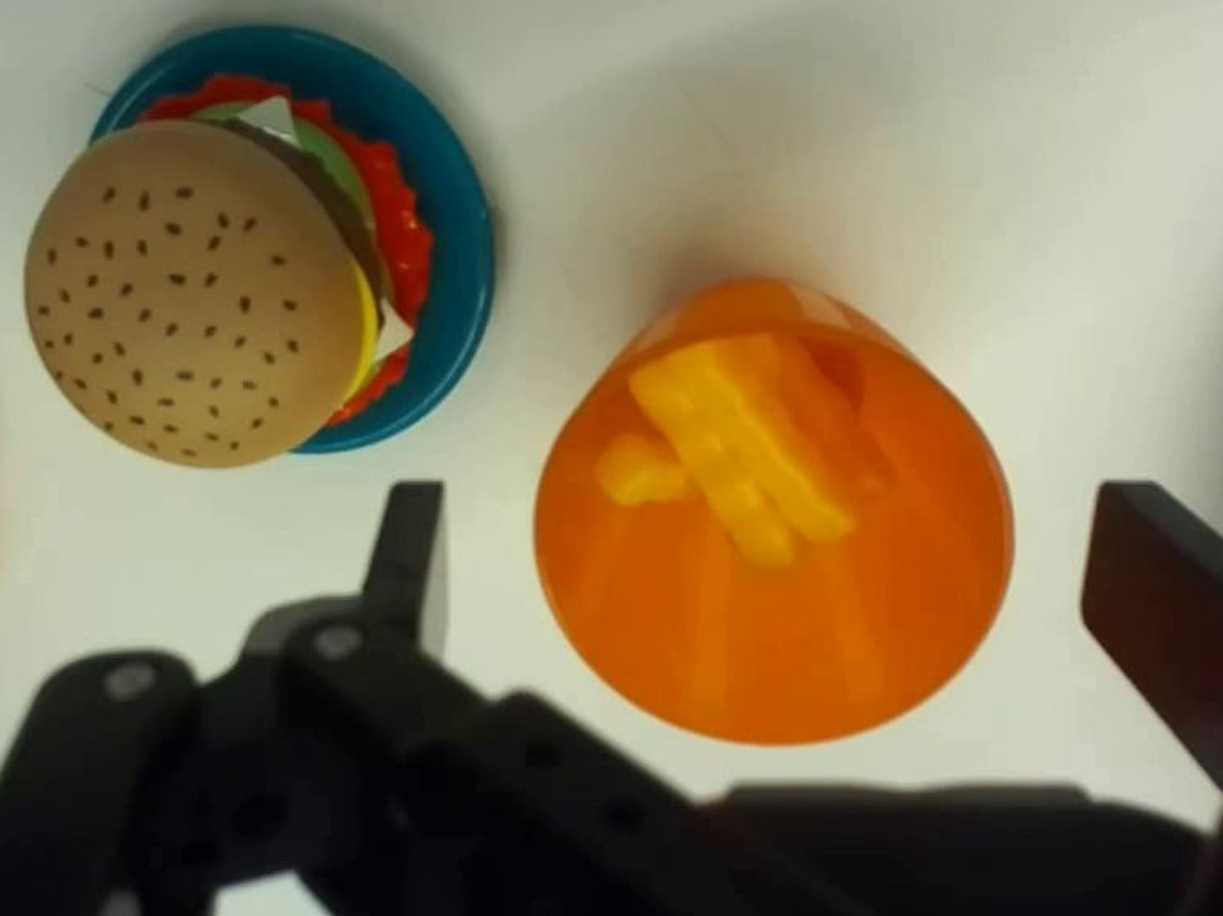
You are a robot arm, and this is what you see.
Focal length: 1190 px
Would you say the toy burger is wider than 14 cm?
no

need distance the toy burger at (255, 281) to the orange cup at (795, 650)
Best guess: 12.1 cm.

